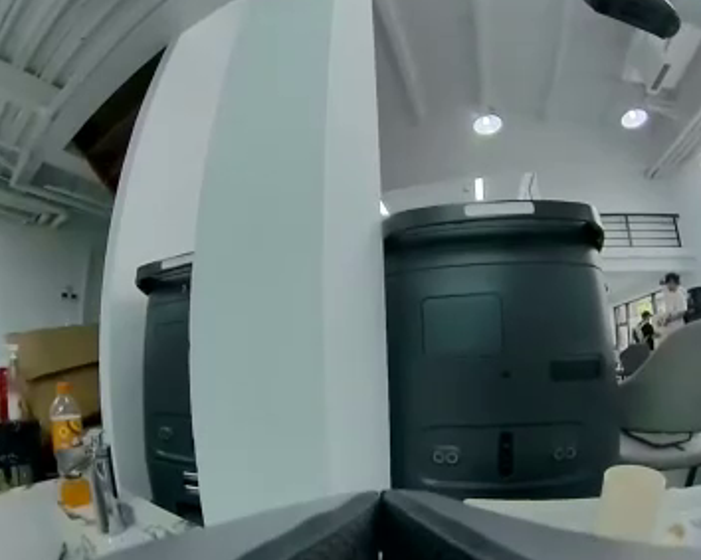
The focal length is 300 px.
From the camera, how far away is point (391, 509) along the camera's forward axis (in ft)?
0.267

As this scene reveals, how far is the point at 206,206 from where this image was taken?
0.412m

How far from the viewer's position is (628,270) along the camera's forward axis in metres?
4.309

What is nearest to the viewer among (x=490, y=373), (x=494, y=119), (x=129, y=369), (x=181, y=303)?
(x=490, y=373)

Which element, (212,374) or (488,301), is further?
(488,301)

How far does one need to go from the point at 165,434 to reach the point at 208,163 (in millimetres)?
712

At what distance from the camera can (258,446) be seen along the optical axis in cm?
29.6

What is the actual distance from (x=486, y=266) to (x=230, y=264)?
44.0cm

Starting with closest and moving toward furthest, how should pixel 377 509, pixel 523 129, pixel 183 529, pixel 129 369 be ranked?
pixel 377 509 < pixel 183 529 < pixel 129 369 < pixel 523 129

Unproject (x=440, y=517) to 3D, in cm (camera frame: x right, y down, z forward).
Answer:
(2.7, 7.1, 6.9)

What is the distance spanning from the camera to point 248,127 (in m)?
0.419

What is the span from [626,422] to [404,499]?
0.815 metres

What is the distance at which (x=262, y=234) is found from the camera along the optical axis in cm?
35.7

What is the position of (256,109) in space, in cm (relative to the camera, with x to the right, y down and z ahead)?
(-13.8, -25.4, 42.4)

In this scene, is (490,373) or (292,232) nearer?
(292,232)

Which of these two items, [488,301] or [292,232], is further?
[488,301]

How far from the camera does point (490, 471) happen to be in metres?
0.434

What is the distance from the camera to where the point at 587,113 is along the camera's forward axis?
4.507 m

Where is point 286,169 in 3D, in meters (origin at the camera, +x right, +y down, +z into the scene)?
(-0.079, -0.137, 0.368)

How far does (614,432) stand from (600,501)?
0.276 metres

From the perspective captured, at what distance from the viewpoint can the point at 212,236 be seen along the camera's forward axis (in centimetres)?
39.2

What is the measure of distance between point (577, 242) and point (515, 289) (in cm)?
17.5

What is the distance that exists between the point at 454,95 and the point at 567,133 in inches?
94.06
